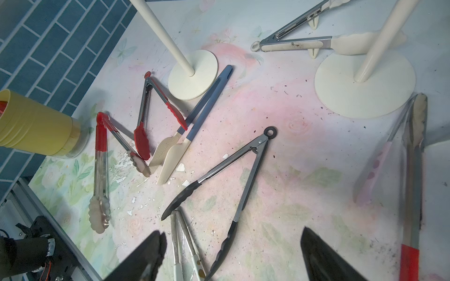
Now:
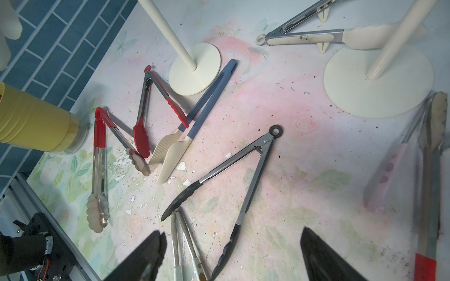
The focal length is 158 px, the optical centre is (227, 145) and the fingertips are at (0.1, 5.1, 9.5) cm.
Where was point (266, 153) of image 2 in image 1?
[261, 153]
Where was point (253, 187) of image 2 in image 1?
[249, 186]
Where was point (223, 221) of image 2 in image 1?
[221, 219]
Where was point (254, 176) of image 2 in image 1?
[250, 175]
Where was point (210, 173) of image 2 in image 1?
[208, 174]
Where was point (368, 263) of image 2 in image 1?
[358, 255]
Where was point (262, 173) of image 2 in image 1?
[257, 172]
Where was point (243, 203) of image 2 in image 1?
[240, 201]
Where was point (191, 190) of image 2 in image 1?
[190, 190]
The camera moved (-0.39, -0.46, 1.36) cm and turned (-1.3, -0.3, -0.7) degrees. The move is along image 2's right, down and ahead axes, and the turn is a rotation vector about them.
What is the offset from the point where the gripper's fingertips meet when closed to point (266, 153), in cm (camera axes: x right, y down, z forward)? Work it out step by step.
Same point in image 1: (261, 153)
Lens distortion: small
Without the rotation = (261, 153) rotated by (1.3, 0.3, 0.7) degrees = (262, 150)
Shift in x = 262 - 266 = -4 px, too small to triangulate
Depth ≈ 26.7 cm
Right of the camera ≈ 6.6 cm
Down from the camera ≈ 1.2 cm
Offset = (right, down, depth) - fingertips = (6.6, 1.2, 26.7) - (0.1, 5.1, 9.5) = (6.5, -3.9, 17.2) cm
Between the fingers? no
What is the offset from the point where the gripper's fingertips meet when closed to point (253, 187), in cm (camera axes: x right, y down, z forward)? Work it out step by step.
Same point in image 1: (249, 186)
Lens distortion: small
Without the rotation = (249, 186) rotated by (1.3, 0.3, 0.7) degrees = (249, 182)
Shift in y = 182 - 187 = -5 px, too small to triangulate
Depth ≈ 25.7 cm
Right of the camera ≈ 4.2 cm
Down from the camera ≈ 6.4 cm
Offset = (right, down, depth) - fingertips = (4.2, 6.4, 25.7) - (0.1, 5.1, 9.5) = (4.1, 1.3, 16.2) cm
Between the fingers? no
